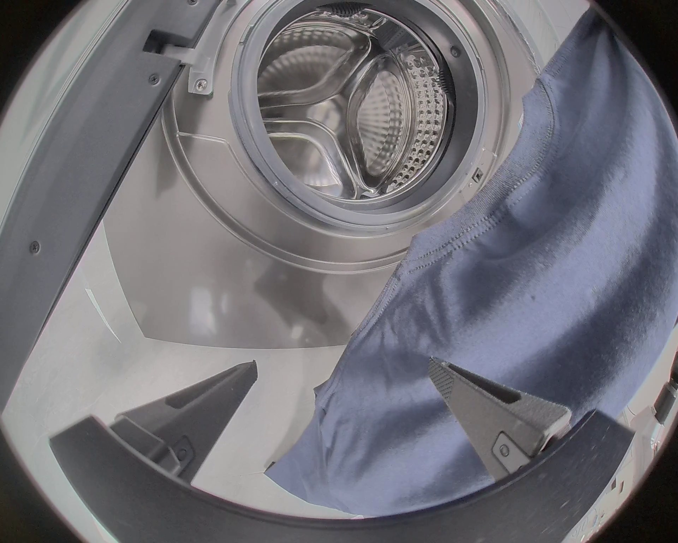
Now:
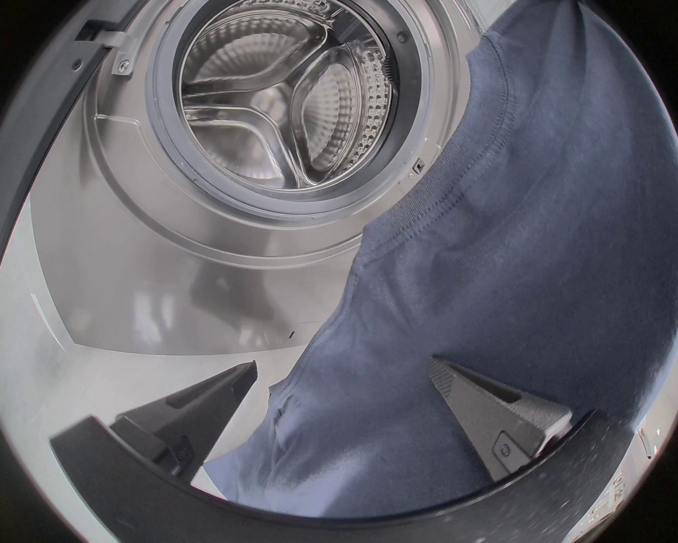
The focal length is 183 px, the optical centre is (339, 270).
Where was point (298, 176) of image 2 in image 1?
[356, 182]
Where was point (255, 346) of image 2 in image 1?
[305, 343]
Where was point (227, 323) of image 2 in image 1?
[283, 320]
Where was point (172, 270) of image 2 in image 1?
[241, 270]
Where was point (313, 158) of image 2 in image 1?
[368, 164]
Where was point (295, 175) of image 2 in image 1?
[353, 181]
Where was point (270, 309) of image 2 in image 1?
[326, 311]
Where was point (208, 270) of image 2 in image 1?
[274, 270]
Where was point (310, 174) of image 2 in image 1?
[366, 180]
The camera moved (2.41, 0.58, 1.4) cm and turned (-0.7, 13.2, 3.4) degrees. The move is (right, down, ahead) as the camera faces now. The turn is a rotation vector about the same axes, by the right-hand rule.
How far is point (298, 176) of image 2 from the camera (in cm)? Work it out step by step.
Same point in image 1: (356, 182)
Lens distortion: too large to triangulate
Depth ≈ 46.1 cm
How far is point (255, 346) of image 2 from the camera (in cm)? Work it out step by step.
Same point in image 1: (305, 343)
Lens distortion: too large to triangulate
Depth ≈ 33.1 cm
